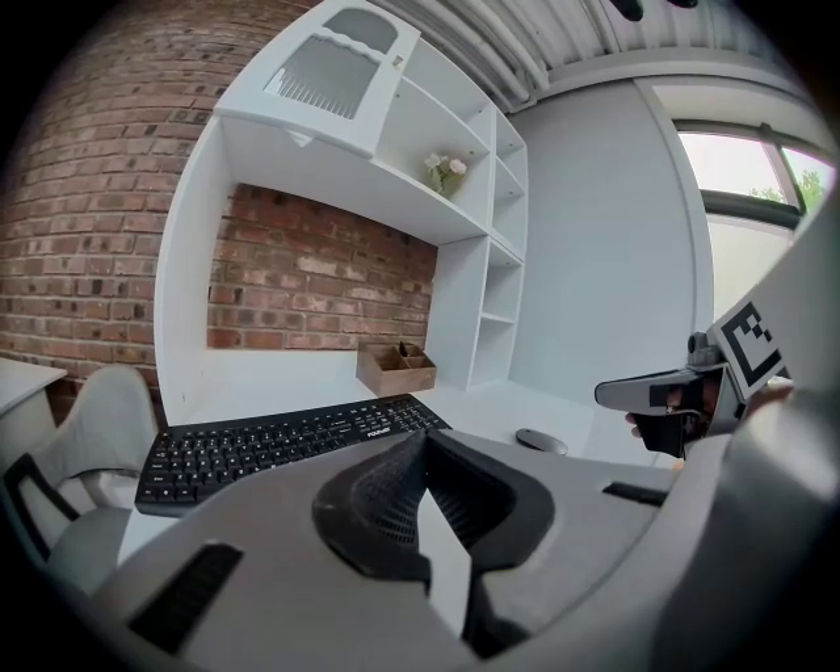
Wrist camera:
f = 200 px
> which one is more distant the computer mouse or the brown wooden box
the brown wooden box
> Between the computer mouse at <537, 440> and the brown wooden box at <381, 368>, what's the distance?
45.3 cm
